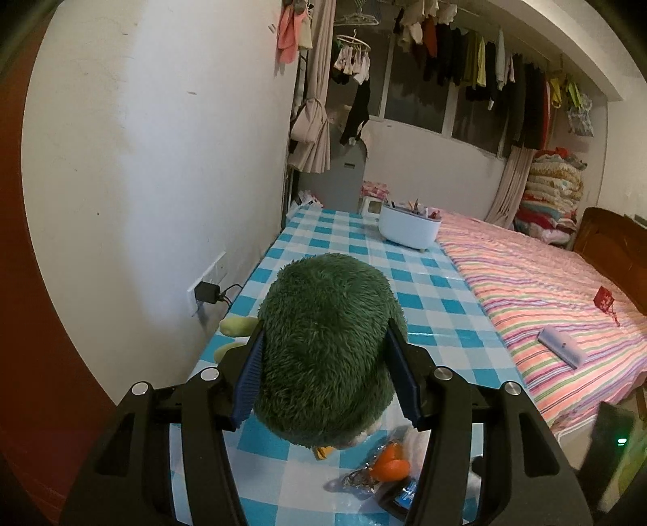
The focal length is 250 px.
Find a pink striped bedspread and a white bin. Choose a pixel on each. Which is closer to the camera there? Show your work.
Pink striped bedspread: at (529, 285), depth ≈ 65.8 cm
White bin: at (412, 231), depth ≈ 73.9 cm
Compare the depths: 65.8 < 73.9
Closer: pink striped bedspread
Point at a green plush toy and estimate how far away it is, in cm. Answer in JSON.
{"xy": [326, 309], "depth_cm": 9.8}
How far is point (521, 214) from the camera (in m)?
2.16
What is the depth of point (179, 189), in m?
0.48
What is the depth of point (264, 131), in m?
0.97
